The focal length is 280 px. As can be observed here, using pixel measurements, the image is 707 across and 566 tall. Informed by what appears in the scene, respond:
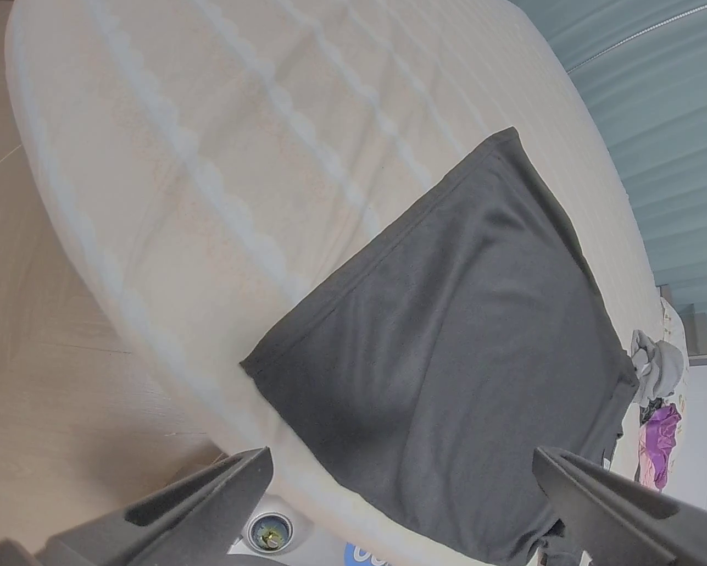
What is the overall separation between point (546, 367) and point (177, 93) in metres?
0.408

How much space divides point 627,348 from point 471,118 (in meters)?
0.602

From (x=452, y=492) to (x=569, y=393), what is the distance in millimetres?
227

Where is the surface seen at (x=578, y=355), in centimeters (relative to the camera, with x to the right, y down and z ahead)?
(30.3, 9.4, 30.3)

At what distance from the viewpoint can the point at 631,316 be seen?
512 mm

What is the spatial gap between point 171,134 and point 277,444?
0.623ft

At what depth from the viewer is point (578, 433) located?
0.278 metres

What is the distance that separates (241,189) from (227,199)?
0.011 metres

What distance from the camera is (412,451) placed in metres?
0.167

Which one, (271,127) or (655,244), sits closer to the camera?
(271,127)

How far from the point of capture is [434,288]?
20.0 cm

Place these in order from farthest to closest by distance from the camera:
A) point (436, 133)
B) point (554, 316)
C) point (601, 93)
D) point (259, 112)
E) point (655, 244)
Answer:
point (655, 244) > point (601, 93) > point (554, 316) > point (436, 133) > point (259, 112)

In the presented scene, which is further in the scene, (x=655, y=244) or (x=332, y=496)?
(x=655, y=244)

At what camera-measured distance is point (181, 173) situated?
0.494ft

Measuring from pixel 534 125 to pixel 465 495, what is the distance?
0.550m

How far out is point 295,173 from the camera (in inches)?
7.15

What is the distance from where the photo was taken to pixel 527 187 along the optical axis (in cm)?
30.6

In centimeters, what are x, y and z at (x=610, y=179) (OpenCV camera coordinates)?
(82.7, -37.5, 68.8)

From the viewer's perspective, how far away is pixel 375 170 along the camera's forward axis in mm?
210

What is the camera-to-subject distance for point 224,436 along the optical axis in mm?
141

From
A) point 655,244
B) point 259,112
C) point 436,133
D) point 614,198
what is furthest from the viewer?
point 655,244

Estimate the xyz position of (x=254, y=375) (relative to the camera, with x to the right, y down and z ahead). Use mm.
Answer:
(-52, 46, 141)

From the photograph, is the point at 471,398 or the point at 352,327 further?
the point at 471,398
